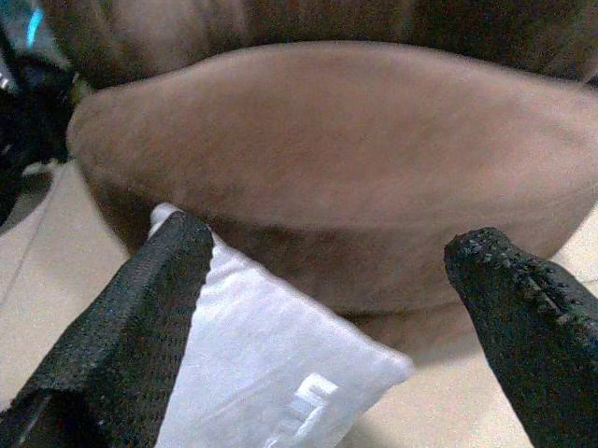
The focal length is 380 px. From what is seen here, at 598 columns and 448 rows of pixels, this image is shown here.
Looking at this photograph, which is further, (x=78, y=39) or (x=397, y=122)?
(x=78, y=39)

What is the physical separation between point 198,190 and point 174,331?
327 mm

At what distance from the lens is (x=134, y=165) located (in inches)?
16.72

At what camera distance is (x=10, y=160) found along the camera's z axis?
3.231 feet

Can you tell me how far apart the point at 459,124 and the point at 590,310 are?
41.7 centimetres

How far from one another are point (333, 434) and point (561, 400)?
0.950ft

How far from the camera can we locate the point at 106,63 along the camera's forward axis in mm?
549

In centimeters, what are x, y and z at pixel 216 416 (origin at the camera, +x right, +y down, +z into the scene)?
(-7.0, 16.5, 32.0)

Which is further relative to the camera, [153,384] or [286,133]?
[286,133]

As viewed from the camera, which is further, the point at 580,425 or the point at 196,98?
the point at 196,98

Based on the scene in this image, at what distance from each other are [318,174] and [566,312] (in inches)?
12.80

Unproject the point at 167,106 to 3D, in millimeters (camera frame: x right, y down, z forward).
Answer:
(-168, -150, 480)

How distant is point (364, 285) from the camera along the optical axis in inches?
16.81

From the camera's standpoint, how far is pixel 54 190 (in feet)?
3.485

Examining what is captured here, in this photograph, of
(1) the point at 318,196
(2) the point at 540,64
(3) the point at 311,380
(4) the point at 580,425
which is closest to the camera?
(4) the point at 580,425

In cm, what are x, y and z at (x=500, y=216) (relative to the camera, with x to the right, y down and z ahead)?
(21.3, -0.8, 39.5)

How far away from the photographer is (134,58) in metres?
0.558

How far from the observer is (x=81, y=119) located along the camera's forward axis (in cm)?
52.0

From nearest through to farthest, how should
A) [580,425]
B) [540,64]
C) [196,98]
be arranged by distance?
[580,425], [196,98], [540,64]

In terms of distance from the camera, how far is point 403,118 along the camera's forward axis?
17.12 inches

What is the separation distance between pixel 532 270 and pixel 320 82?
47.6 centimetres

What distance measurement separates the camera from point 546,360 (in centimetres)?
6.7

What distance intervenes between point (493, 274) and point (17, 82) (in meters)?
1.343
